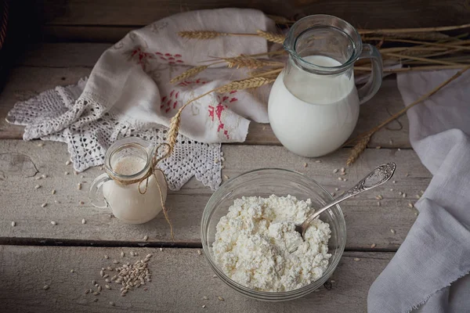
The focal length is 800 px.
the glass bowl depth (from camera) - 971 mm
estimated depth of pixel (261, 138) - 1024 mm
depth to the metal spoon - 892 mm
pixel (55, 22) camera distance - 1105 mm
pixel (240, 136) depth from viewpoint - 1011 mm
estimated depth of pixel (418, 264) - 899 mm
